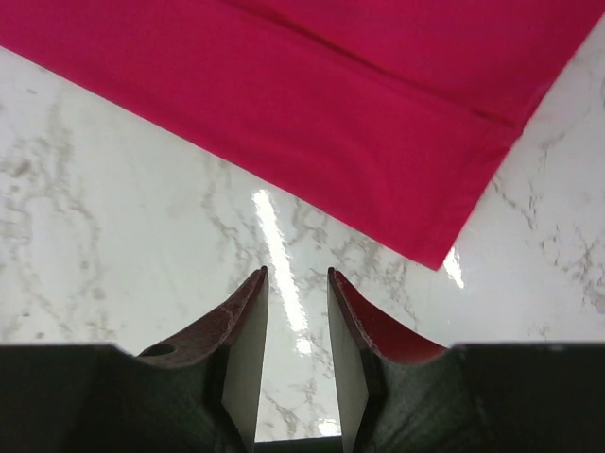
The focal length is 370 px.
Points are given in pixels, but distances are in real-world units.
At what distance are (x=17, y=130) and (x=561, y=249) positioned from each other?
45.5cm

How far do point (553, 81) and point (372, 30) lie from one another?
4.68 inches

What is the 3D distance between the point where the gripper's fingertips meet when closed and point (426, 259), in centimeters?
14.9

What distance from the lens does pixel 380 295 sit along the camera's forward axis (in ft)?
0.94

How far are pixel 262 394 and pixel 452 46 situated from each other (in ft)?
1.02

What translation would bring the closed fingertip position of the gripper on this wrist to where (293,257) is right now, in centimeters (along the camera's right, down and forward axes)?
(-0.4, 0.3, 14.7)

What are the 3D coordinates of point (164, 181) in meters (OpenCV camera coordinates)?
(-0.113, -0.038, 0.308)

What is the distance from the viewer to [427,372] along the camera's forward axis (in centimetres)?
4.2

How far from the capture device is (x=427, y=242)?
264 millimetres

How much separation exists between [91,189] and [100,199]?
0.042 feet

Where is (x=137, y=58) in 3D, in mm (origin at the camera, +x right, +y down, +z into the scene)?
(-126, -131, 283)

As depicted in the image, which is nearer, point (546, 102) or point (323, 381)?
point (546, 102)

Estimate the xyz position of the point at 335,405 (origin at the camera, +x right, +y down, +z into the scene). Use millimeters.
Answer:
(29, 152, 314)

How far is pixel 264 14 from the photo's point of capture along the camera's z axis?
0.26m

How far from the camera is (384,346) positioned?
2.92 inches

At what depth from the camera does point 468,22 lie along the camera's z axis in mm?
231

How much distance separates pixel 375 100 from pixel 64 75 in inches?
10.19

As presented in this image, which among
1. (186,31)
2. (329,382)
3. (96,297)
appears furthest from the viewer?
(96,297)

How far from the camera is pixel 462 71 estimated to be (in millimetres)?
236

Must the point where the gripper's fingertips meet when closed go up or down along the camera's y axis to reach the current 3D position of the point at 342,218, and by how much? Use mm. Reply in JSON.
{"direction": "up", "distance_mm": 27}

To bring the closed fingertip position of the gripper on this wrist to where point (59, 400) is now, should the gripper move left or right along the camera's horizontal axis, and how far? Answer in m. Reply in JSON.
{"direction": "left", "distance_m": 0.019}

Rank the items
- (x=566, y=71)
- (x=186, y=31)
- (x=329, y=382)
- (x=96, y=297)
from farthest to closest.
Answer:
(x=96, y=297) > (x=329, y=382) > (x=186, y=31) > (x=566, y=71)

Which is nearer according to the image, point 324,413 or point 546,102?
point 546,102

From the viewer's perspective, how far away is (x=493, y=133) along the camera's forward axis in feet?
0.78

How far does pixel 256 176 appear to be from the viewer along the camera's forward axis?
0.949 feet

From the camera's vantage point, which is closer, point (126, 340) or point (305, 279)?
point (305, 279)

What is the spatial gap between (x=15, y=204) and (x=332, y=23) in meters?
0.33
